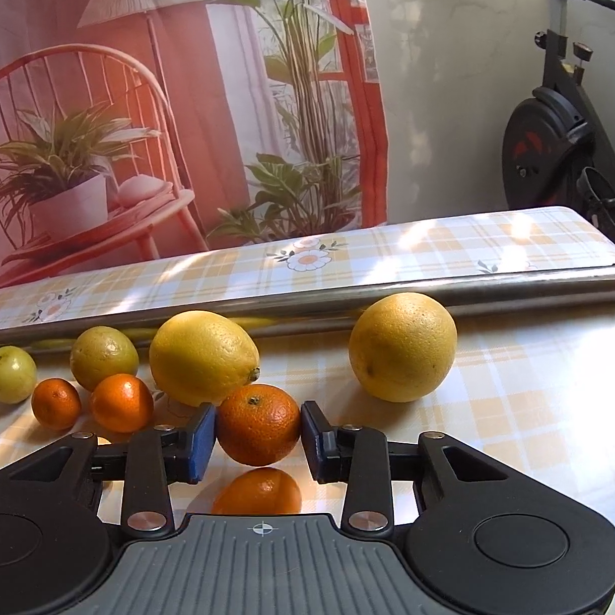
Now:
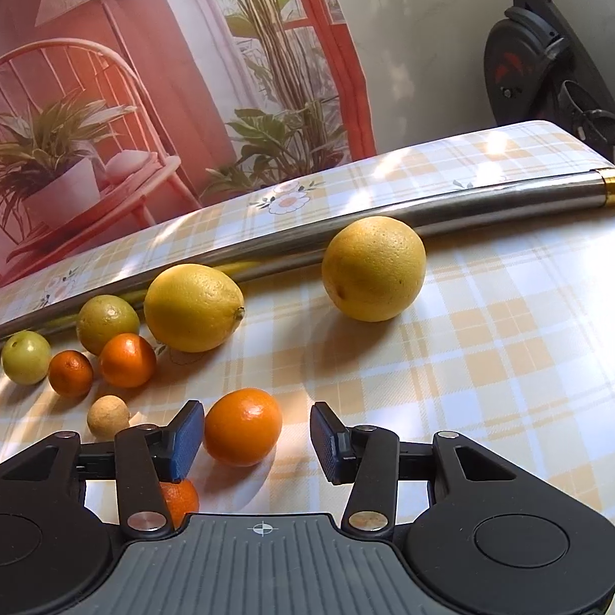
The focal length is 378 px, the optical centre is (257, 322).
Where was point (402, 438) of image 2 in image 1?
hidden
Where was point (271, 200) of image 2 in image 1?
[290, 254]
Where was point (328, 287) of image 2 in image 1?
[355, 362]
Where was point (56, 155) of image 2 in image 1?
[71, 166]
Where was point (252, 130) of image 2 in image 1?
[270, 176]
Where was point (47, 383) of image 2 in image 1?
[28, 406]
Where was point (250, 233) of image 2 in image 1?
[265, 287]
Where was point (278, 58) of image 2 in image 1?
[308, 107]
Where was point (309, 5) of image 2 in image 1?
[347, 59]
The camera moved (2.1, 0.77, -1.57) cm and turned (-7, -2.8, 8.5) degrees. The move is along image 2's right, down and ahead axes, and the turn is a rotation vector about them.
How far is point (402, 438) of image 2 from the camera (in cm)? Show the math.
Match in image 1: hidden, so can't triangulate
Estimated depth ≈ 15.9 cm
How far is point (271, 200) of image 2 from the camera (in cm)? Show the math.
Match in image 1: (290, 254)
Lens distortion: small
Corrected for the turn = (290, 254) rotated by (7, 2.8, -8.5) degrees = (296, 199)
Disparity in x = 296 − 271 = 25 px
Pixels from centre = 296 − 257 = 39 px
Depth = (focal length × move right − pixels from centre × move ahead) / disparity = (378 × 2.1 − 39 × (-1.57)) / 25 = (793.8 − (-61.23)) / 25 = 855.03 / 25 = 34.2 cm
